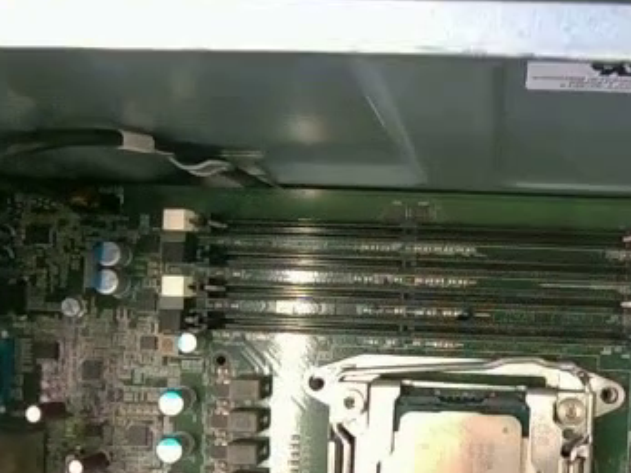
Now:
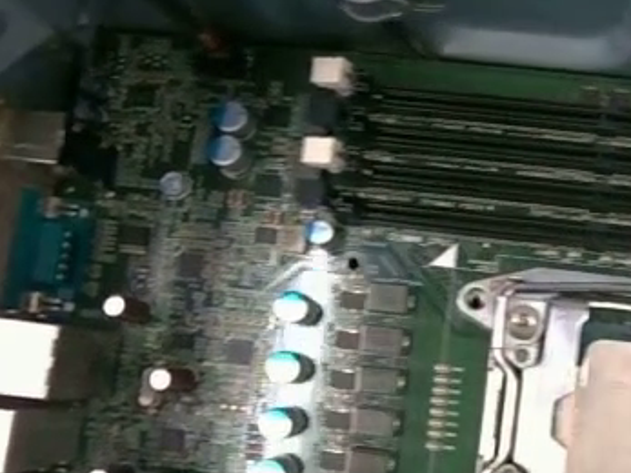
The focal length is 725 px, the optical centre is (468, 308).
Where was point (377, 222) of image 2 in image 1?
[235, 326]
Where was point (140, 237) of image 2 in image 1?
[51, 351]
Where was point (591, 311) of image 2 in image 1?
[404, 389]
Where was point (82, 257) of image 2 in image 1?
[7, 370]
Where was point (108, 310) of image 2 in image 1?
[29, 417]
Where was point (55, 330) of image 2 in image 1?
out of view
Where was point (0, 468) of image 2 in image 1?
out of view
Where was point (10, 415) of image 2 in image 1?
out of view
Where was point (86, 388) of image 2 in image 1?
out of view
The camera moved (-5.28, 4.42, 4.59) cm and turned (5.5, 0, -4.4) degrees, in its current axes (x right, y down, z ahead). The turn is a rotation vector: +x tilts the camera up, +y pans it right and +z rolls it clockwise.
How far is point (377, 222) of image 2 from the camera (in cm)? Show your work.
In image 1: (235, 326)
Lens distortion: small
With the camera's turn undone = (235, 326) rotated by (-5.5, 0, 4.4) degrees = (230, 378)
Disparity in y = 378 - 222 = 156 px
Pixels from centre = 378 - 308 = 70 px
Depth = (focal length * move down - pixels from centre * move ahead) / disparity = (725 * 4.42 - 70 * 4.59) / 156 = (3204.5 - 321.3) / 156 = 2883.2 / 156 = 18.5 cm
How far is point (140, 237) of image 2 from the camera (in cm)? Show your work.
In image 1: (51, 351)
Lens distortion: small
With the camera's turn undone = (51, 351) rotated by (-5.5, 0, 4.4) degrees = (43, 389)
Disparity in y = 389 - 237 = 152 px
Pixels from centre = 389 - 308 = 81 px
Depth = (focal length * move down - pixels from centre * move ahead) / disparity = (725 * 4.42 - 81 * 4.59) / 152 = (3204.5 - 371.79) / 152 = 2832.71 / 152 = 18.6 cm
